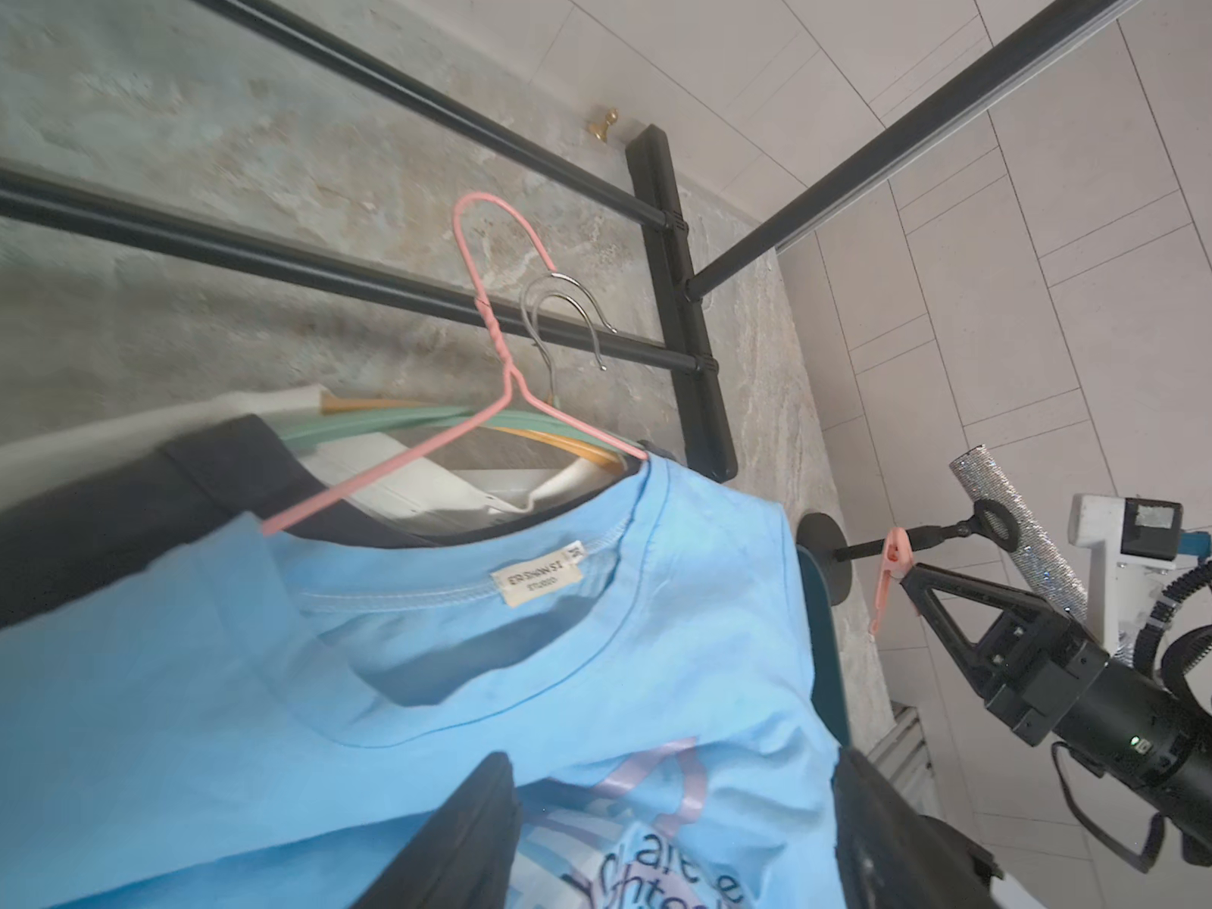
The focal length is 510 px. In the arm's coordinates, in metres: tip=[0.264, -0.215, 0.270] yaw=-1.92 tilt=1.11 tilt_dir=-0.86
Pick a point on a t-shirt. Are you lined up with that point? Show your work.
T-shirt: at (277, 692)
Where the gripper would land if lowered straight down: (436, 748)
Offset right in the image ≈ -0.048 m
Offset up in the image ≈ 0.014 m
Image right, in the arm's axes = (cos(yaw), sin(yaw)) = (cos(-1.92), sin(-1.92)) = (-0.342, -0.940)
Image up, in the arm's axes = (-sin(yaw), cos(yaw)) = (0.940, -0.342)
Move = offset right × image right + offset up × image up = -0.048 × (-0.342, -0.940) + 0.014 × (0.940, -0.342) = (0.030, 0.040) m
Target = tip + move = (0.264, -0.215) + (0.030, 0.040) = (0.294, -0.175) m
Distance to move = √(0.030² + 0.040²) = 0.050 m
Lined up (within 0.02 m)? 0.050 ≥ 0.02, so no
